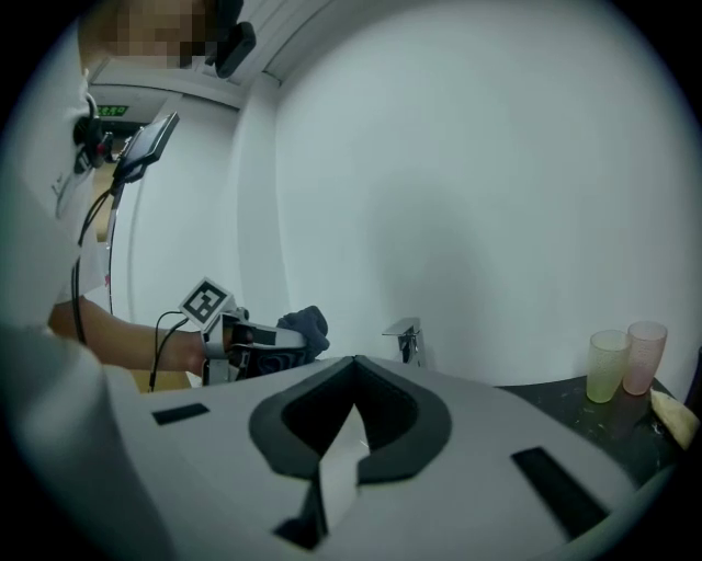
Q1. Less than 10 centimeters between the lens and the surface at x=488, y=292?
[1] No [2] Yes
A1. [1]

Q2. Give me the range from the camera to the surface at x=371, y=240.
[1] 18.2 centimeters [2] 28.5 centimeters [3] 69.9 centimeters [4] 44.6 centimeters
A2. [4]

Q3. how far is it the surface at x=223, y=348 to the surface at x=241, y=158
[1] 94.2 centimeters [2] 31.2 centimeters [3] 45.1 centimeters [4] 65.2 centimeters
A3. [1]

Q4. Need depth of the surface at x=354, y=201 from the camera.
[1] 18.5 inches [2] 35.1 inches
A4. [1]

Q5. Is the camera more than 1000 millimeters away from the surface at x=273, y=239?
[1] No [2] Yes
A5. [1]

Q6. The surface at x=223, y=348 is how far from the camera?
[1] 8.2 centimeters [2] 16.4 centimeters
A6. [2]

